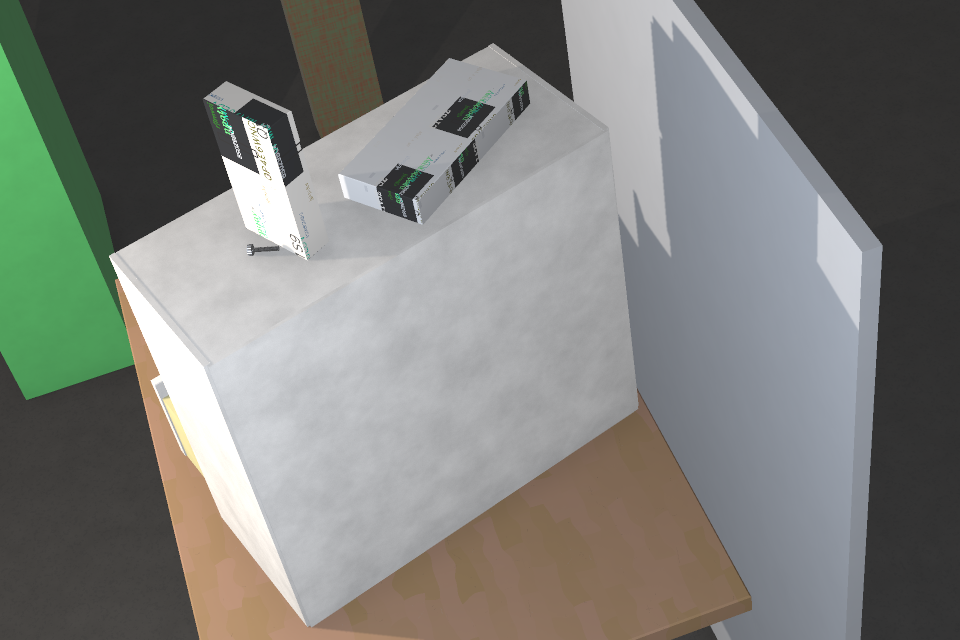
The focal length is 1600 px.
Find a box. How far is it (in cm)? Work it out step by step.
Pixel: (267, 169)
Edges: (241, 88), (296, 254)
Span in pixels = √((296 − 241)² + (254 − 88)²) = 175 px
Physical span ≈ 17.9 cm
Depth = focal length × physical span ÷ span in pixels = 1600 × 17.9 ÷ 175 = 163.7 cm
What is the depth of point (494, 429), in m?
1.833
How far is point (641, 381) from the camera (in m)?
2.538
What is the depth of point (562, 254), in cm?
173.2
